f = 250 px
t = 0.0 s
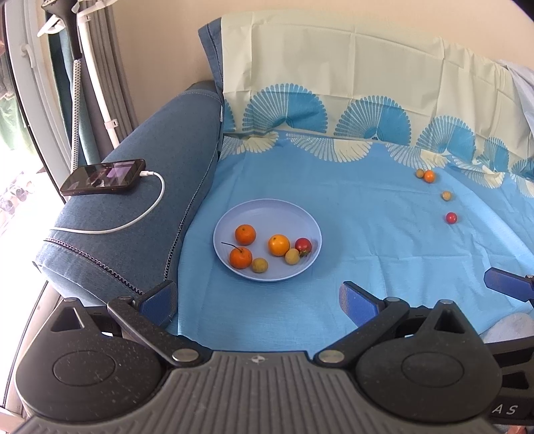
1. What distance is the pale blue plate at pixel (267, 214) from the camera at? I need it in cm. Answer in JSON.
{"result_cm": 51.3}
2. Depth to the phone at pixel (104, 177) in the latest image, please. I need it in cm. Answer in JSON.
{"result_cm": 34.7}
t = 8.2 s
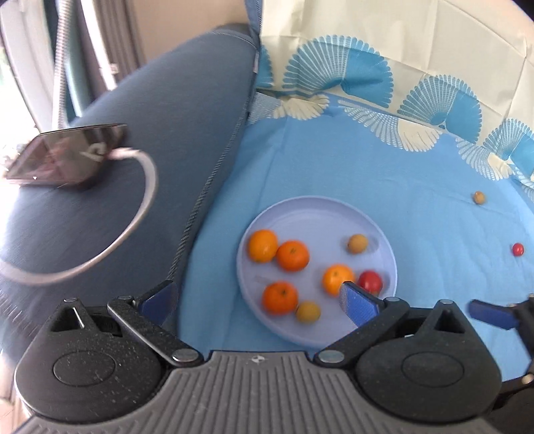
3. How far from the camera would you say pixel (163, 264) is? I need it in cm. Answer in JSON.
{"result_cm": 24.0}
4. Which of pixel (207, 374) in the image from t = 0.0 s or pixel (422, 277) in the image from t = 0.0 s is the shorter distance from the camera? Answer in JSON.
{"result": "pixel (207, 374) in the image from t = 0.0 s"}
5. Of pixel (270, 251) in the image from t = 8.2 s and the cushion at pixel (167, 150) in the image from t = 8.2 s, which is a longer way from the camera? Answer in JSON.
{"result": "pixel (270, 251) in the image from t = 8.2 s"}
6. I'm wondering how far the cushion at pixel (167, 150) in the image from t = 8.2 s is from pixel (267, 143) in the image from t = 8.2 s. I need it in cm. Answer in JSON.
{"result_cm": 23.3}
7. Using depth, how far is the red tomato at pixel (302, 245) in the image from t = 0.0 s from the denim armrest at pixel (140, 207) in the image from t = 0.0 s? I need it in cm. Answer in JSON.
{"result_cm": 27.9}
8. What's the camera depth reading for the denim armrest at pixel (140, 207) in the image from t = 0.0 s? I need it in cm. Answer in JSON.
{"result_cm": 34.2}
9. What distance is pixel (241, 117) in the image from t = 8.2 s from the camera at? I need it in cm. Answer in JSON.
{"result_cm": 44.2}
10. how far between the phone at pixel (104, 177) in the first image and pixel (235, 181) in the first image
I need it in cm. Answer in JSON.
{"result_cm": 31.8}
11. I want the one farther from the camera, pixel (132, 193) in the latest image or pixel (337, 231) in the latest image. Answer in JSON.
{"result": "pixel (337, 231) in the latest image"}
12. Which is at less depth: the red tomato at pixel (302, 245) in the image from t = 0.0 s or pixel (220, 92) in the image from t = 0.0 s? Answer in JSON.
{"result": "red tomato at pixel (302, 245) in the image from t = 0.0 s"}
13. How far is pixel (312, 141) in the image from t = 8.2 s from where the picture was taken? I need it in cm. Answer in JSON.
{"result_cm": 44.9}
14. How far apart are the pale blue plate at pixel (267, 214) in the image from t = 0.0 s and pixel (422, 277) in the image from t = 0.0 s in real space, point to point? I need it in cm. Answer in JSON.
{"result_cm": 34.3}
